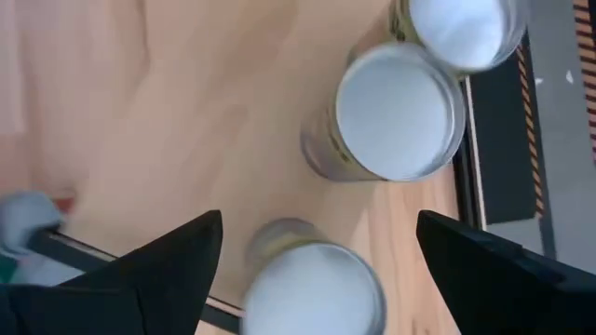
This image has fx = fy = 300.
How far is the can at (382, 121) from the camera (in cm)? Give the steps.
Physical size: about 6.8 cm
Edges: (339, 85), (439, 168)
Apparent size = sqrt((439 - 339)^2 + (168 - 85)^2) = 130 px
Distance from the camera = focal length * physical size / apparent size = 300 * 6.8 / 130 = 15.7 cm
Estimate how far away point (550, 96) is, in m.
1.335
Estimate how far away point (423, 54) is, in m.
0.159
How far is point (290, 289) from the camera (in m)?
0.143
